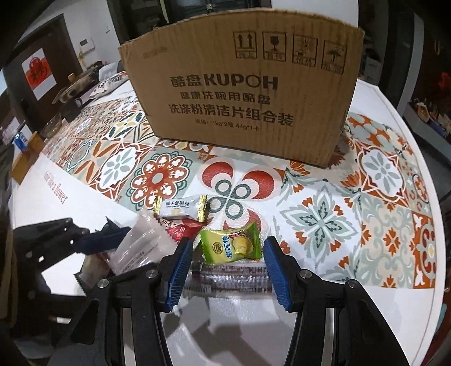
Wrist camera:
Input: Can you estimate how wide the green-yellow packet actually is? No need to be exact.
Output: Best guess: 1 in.
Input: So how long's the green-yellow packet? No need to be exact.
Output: 2 in or so.
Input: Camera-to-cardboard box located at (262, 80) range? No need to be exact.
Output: The camera is 5 in from the cardboard box located at (262, 80).
